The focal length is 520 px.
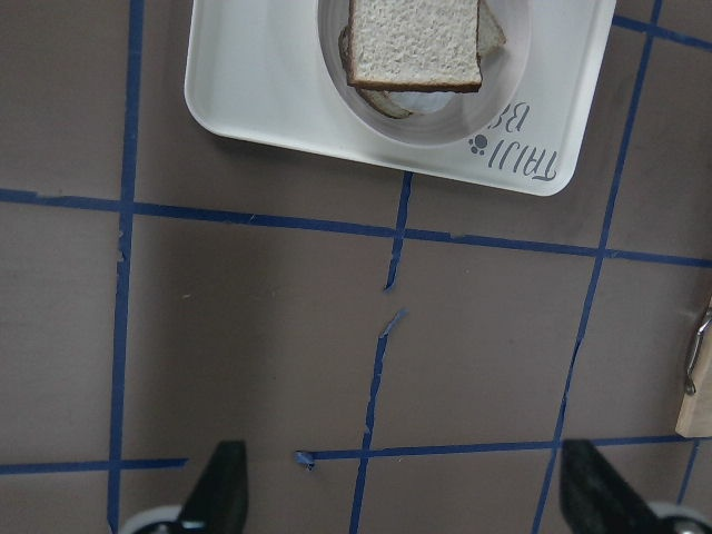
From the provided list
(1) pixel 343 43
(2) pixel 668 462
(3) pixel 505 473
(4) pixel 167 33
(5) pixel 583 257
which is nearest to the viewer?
(4) pixel 167 33

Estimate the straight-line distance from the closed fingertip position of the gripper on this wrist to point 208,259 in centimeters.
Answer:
32.4

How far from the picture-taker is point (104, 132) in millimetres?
399

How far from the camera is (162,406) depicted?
463 millimetres

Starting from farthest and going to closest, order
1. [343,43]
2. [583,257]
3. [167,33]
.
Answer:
[583,257] → [343,43] → [167,33]

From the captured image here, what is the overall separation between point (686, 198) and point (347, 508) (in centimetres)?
51.7

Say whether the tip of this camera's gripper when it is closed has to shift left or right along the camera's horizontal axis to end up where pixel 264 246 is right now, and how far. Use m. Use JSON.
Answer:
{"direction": "left", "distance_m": 0.096}

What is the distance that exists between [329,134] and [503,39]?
0.600 feet

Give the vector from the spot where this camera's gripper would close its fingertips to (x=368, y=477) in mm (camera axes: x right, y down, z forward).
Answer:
(-2, 164, 387)

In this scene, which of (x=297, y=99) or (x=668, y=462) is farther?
(x=668, y=462)

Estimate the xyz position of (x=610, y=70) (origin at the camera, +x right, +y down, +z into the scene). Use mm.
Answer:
(255, -202, 523)

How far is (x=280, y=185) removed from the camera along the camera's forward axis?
448mm

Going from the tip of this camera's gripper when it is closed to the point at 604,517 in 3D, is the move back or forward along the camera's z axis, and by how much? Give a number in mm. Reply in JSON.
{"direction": "back", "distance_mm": 42}

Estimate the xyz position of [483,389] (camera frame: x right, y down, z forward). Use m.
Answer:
(0.136, 0.133, 0.566)

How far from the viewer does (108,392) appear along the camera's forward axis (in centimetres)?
44.6

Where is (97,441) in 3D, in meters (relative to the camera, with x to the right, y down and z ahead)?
(-0.230, 0.151, 0.453)

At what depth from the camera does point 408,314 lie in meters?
0.514

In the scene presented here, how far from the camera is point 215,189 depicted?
0.433m

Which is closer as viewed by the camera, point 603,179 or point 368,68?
point 368,68

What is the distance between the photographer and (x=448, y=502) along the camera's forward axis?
0.588 m

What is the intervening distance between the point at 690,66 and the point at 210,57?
498 mm

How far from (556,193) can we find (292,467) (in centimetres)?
38.4

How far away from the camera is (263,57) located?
418 millimetres

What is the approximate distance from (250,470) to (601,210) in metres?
0.454

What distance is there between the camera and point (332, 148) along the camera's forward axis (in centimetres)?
45.0

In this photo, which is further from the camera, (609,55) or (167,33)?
(609,55)

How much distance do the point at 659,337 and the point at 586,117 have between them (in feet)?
0.971
